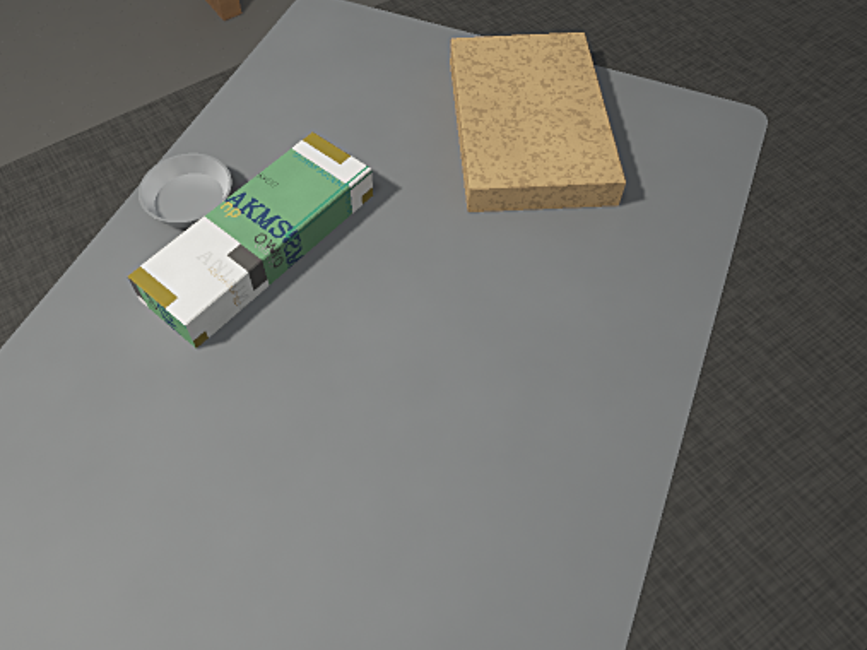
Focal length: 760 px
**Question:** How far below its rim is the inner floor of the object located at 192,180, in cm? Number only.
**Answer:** 1.1

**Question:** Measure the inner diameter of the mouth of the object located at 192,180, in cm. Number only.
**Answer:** 5.6

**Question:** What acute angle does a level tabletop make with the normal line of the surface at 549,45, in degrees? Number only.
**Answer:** 90

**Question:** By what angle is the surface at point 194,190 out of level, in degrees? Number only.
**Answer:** 0

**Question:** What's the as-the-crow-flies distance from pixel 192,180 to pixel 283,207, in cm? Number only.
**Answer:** 8.5

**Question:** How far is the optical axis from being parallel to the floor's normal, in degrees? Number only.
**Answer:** 32

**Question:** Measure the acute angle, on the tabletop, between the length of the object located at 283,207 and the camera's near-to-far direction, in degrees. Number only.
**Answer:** 37

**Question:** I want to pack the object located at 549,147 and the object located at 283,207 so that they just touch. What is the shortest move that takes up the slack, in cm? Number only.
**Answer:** 6.0

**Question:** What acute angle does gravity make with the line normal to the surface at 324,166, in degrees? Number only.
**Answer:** 0

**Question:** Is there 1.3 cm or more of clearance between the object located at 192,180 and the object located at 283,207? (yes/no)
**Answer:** No.

